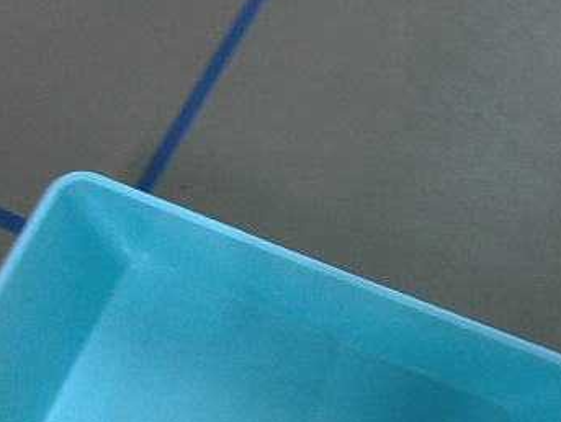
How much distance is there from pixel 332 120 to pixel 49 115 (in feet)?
0.54

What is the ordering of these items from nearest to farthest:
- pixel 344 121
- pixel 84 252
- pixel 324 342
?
pixel 84 252 → pixel 324 342 → pixel 344 121

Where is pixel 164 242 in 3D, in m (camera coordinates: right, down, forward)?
(-0.057, 0.016, 0.374)

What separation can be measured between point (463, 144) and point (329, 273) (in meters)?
0.16

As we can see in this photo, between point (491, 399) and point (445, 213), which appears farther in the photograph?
point (445, 213)

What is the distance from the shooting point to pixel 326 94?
1.456 ft

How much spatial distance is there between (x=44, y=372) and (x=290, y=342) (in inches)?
4.89

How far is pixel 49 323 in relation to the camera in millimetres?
366

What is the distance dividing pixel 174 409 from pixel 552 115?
0.876ft

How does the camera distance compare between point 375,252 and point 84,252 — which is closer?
point 84,252

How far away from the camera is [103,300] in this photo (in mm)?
407

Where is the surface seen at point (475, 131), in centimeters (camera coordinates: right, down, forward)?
(11.2, -4.6, 43.0)

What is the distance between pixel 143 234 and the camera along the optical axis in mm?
376

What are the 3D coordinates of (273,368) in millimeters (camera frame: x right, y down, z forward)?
(-3, 83, 396)

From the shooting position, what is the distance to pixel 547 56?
0.44 m

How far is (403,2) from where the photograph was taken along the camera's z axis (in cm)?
45.7

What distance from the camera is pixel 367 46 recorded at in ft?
1.48

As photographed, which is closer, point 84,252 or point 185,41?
point 84,252

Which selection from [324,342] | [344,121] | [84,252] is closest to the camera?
[84,252]

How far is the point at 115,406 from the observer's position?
1.299 ft

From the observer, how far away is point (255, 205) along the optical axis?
1.398 feet

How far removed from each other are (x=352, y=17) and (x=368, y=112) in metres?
0.06

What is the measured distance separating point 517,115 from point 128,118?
0.742 ft
